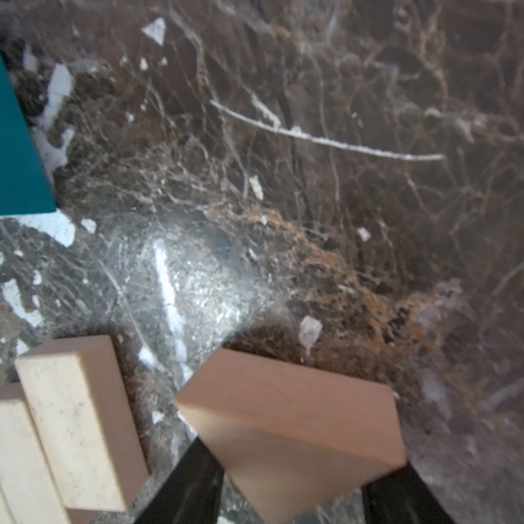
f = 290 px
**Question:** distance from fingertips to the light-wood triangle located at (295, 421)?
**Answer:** The gap is 2.7 cm.

